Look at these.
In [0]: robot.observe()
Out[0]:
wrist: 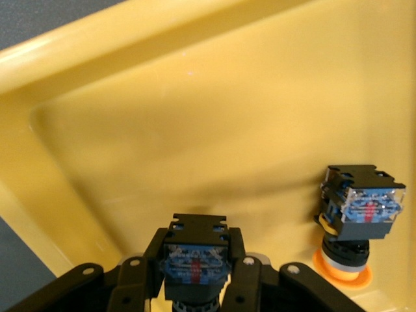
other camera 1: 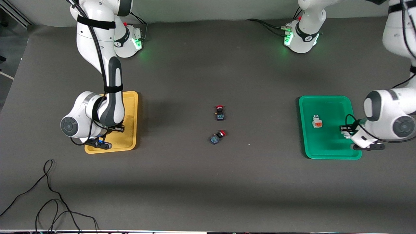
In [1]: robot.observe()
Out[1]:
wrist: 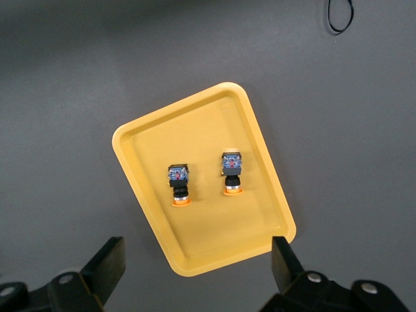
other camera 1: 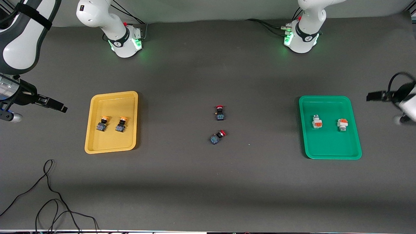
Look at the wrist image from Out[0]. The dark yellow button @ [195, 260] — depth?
12.4 centimeters.
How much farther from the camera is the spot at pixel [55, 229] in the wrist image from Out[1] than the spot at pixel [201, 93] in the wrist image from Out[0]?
40.7 centimeters.
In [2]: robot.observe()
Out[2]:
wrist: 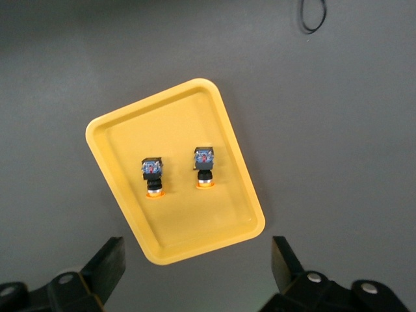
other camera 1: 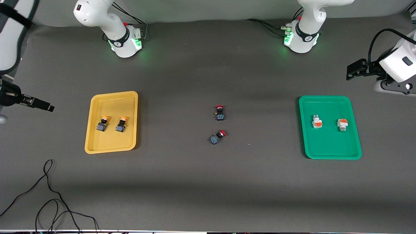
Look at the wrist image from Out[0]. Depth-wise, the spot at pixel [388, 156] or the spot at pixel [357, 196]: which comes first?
The spot at pixel [357, 196].
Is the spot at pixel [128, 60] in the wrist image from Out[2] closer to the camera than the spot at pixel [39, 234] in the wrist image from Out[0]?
No.
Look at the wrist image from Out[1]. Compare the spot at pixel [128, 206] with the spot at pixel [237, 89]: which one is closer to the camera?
The spot at pixel [237, 89].
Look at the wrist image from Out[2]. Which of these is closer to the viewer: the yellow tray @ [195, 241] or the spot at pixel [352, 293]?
The spot at pixel [352, 293].
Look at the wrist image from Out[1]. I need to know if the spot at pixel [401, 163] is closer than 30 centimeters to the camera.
No.
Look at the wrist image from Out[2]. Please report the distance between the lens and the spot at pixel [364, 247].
54.5 centimeters.
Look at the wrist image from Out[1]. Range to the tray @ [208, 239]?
52.9 centimeters.
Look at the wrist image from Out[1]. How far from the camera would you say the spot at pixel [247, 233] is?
52.1 centimeters.
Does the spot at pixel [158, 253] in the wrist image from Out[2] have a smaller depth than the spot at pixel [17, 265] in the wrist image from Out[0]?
No.
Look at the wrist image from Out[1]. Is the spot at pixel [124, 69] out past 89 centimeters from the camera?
No.
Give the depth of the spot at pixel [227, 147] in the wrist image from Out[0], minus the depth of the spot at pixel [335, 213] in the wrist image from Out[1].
-34.2 centimeters.
